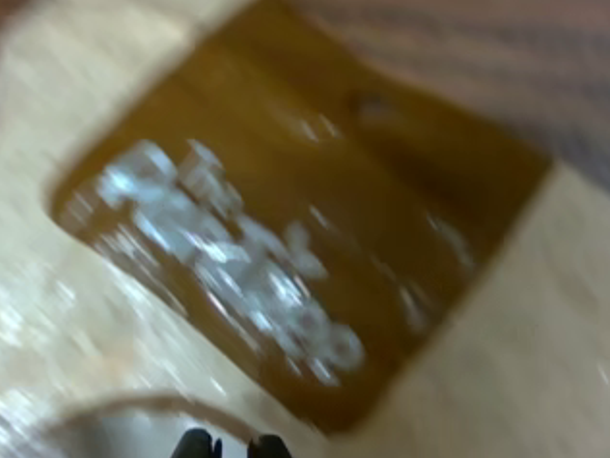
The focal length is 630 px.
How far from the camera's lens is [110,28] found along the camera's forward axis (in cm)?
14.7

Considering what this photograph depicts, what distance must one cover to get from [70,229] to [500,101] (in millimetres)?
99

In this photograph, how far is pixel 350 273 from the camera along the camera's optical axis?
129mm

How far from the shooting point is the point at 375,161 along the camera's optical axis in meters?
0.13

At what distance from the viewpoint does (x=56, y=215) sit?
145 mm

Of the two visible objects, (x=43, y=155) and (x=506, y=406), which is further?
(x=43, y=155)

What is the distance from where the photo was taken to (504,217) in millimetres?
125

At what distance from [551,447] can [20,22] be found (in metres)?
0.16

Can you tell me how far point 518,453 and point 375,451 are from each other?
0.03 m

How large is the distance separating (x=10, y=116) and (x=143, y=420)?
8.2 centimetres

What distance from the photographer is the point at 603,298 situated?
0.393 feet

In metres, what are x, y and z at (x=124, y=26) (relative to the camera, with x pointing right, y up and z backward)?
(-0.043, 0.048, -0.146)

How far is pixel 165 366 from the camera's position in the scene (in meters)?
0.14

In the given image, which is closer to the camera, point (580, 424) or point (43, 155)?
point (580, 424)

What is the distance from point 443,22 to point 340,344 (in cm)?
6.9

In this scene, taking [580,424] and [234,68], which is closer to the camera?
[580,424]

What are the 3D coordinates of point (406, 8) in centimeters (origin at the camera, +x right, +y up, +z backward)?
(2.1, 4.6, -13.3)

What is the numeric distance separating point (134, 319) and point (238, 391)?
29 millimetres

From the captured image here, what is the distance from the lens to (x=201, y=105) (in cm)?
14.0

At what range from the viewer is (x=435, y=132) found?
12.8 cm

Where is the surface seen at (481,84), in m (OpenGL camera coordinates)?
(0.035, 0.029, -0.128)
